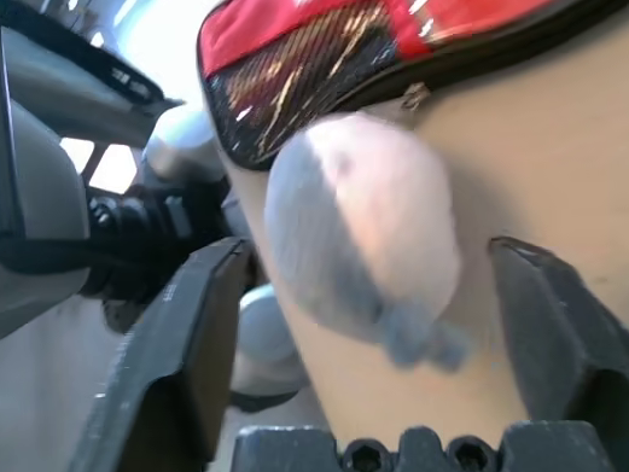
the spot at pixel (x=603, y=396) camera distance:
77 mm
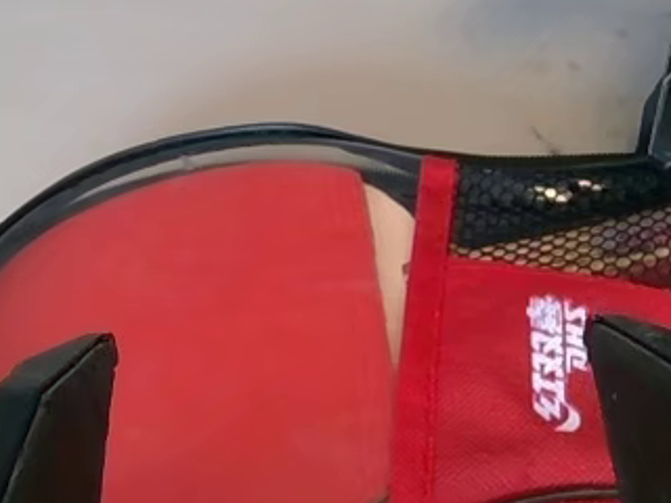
the spot at pixel (x=586, y=187) camera distance:
270 mm
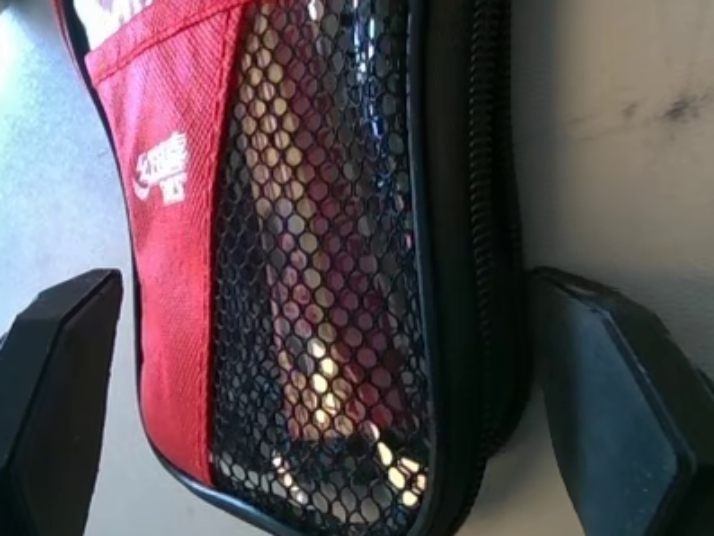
the spot at pixel (x=508, y=108) camera distance:
132 mm
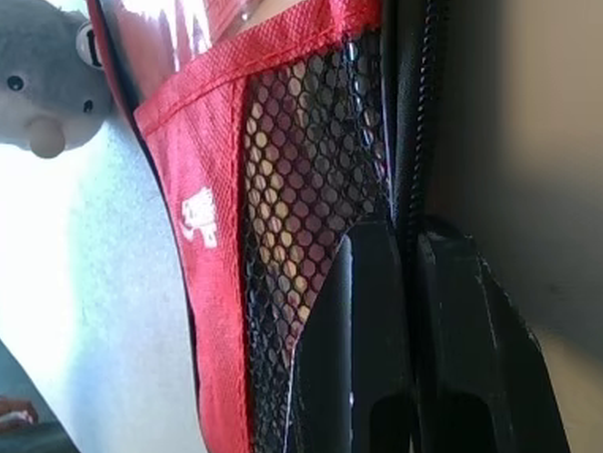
the spot at pixel (x=374, y=160) camera distance:
125 mm
